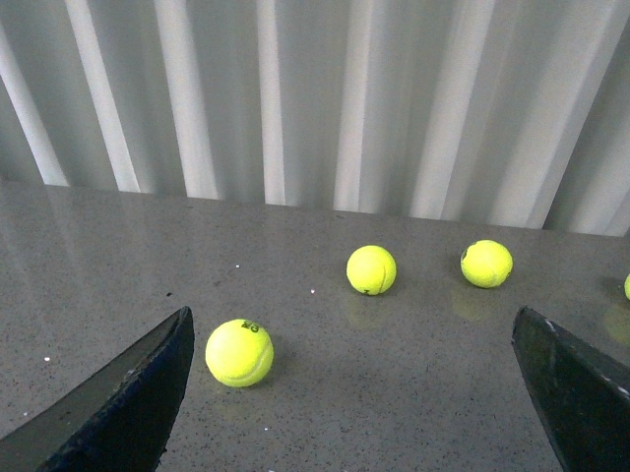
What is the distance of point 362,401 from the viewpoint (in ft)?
1.293

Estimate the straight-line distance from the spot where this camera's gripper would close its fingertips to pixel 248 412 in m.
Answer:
0.317

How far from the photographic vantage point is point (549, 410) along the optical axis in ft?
0.282

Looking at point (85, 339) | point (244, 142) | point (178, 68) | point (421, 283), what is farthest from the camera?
point (244, 142)

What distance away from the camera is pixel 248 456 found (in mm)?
340

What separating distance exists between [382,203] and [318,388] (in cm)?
43.1

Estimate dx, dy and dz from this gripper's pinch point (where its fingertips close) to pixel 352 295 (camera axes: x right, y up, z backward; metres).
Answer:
(0.044, -0.052, -0.435)

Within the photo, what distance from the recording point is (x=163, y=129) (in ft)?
2.362

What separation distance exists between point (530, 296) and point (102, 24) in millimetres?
755

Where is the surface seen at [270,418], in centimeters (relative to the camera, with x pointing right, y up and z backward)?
(-4.2, -16.8, -37.2)

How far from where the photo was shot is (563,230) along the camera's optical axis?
743 millimetres

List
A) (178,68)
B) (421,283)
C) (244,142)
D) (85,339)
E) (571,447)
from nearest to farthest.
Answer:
(571,447), (85,339), (421,283), (178,68), (244,142)

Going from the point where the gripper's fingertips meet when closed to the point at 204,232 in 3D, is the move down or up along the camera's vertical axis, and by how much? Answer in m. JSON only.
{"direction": "up", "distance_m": 0.037}

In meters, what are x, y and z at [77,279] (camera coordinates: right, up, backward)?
(-0.324, -0.052, -0.533)

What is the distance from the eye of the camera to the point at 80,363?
1.352ft

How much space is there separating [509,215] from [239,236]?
49.6cm

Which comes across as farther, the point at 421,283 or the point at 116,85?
the point at 116,85

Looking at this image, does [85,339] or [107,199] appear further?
[107,199]

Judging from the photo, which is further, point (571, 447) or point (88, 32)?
point (88, 32)

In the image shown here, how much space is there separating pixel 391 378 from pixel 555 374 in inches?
14.15

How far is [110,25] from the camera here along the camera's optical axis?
0.601m

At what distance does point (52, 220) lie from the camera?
66.2cm

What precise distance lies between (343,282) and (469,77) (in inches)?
14.52

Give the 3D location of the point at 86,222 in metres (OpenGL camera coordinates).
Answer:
(-0.387, 0.032, -0.661)

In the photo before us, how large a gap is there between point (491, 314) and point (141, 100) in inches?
26.02

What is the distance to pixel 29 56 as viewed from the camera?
0.653 meters

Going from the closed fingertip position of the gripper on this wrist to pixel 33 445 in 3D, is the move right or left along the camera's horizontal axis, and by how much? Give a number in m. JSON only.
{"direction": "left", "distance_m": 0.051}
